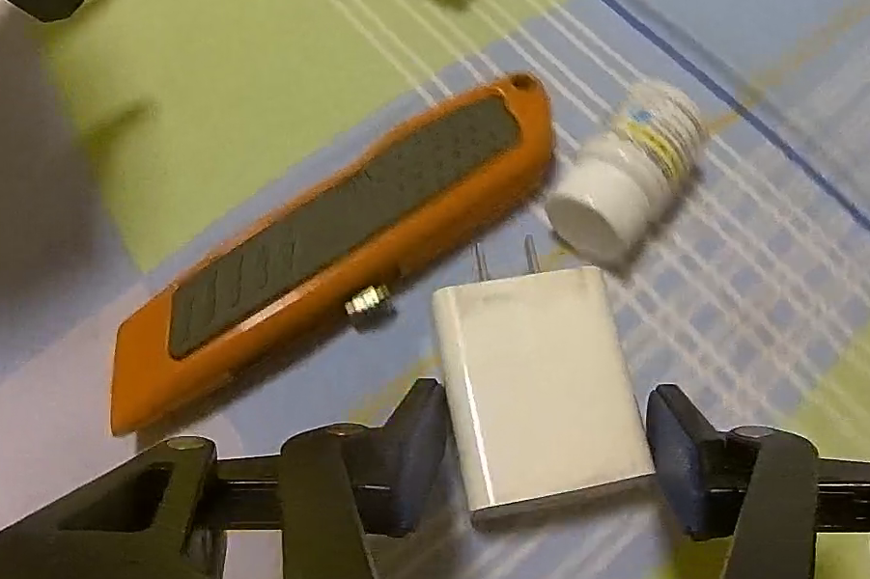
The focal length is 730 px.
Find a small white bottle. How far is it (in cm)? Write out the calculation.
Position in the image: (632, 167)
Endpoints: (571, 246), (691, 100)
Size in pixels = sqrt((691 - 571)**2 + (246 - 100)**2) = 189 px
Physical size ~ 5.1 cm
Depth = focal length * physical size / size in pixels = 730 * 5.1 / 189 = 19.7 cm
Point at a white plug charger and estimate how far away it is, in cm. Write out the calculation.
Position in the image: (539, 389)
Endpoints: (520, 276), (564, 506)
Size in pixels = sqrt((564 - 520)**2 + (506 - 276)**2) = 234 px
Physical size ~ 4.6 cm
Depth = focal length * physical size / size in pixels = 730 * 4.6 / 234 = 14.4 cm
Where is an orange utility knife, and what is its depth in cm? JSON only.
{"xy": [348, 235], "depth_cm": 16.8}
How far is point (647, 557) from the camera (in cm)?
15.6
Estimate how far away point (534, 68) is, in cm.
22.1
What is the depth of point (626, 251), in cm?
19.4
